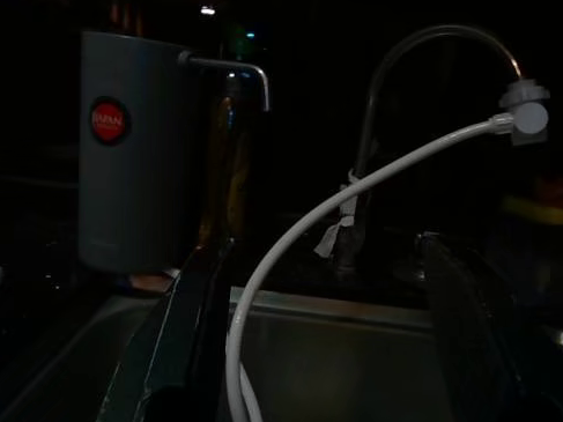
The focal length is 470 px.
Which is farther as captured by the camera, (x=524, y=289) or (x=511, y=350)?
(x=524, y=289)

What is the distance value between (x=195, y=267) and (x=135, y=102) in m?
0.400

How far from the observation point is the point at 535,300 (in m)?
0.544

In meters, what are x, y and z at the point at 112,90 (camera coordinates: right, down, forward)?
(-0.162, -0.116, 0.447)

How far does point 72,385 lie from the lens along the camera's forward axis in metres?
0.416

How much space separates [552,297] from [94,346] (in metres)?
0.495

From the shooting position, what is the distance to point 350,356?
0.509 metres

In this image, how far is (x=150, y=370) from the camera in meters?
0.068

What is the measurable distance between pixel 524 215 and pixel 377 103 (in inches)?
8.47

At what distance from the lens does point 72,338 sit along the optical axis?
0.421 meters

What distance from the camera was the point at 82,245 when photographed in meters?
0.502

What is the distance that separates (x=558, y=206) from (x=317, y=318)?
297 mm

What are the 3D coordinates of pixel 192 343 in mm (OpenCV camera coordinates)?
(-13, 20, 71)

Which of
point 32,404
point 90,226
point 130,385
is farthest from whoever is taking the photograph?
point 90,226

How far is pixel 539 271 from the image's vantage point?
53.6 centimetres

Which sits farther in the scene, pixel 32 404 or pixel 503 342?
pixel 32 404

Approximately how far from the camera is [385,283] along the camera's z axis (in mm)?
556

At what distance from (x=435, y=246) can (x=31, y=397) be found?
0.359m

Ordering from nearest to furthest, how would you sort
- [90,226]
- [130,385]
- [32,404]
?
1. [130,385]
2. [32,404]
3. [90,226]

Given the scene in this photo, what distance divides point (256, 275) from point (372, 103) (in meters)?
0.240

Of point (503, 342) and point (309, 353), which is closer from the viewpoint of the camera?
point (503, 342)

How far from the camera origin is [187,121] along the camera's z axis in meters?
0.485

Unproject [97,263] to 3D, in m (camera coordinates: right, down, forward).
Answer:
(-0.192, 0.054, 0.499)
